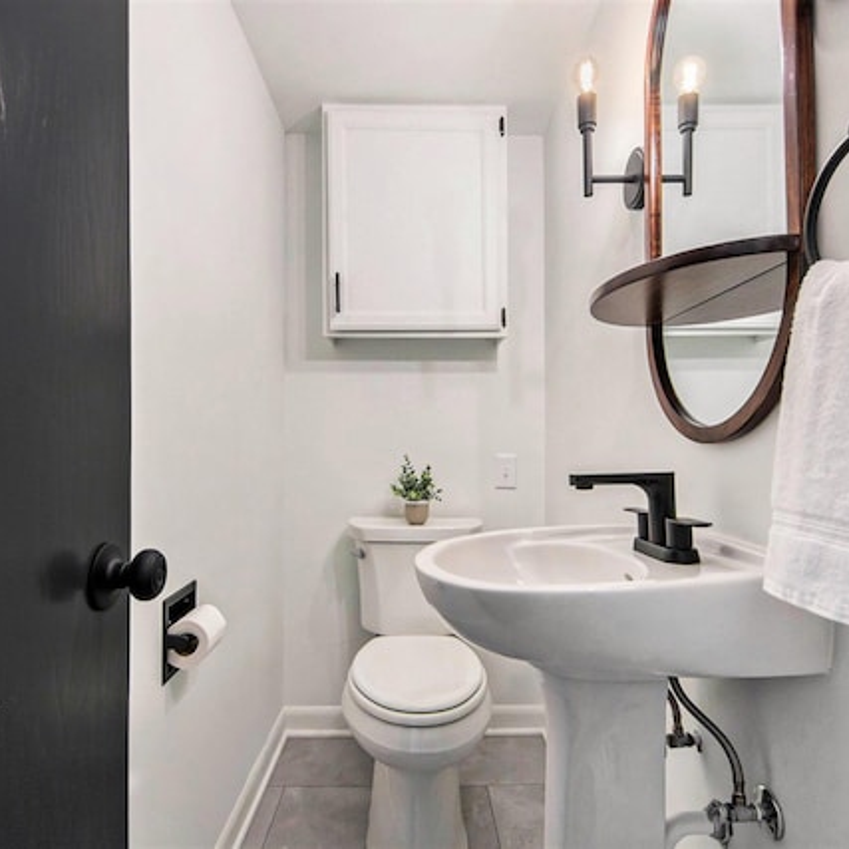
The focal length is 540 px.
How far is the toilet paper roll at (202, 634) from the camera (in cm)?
102.1
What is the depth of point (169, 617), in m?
1.046
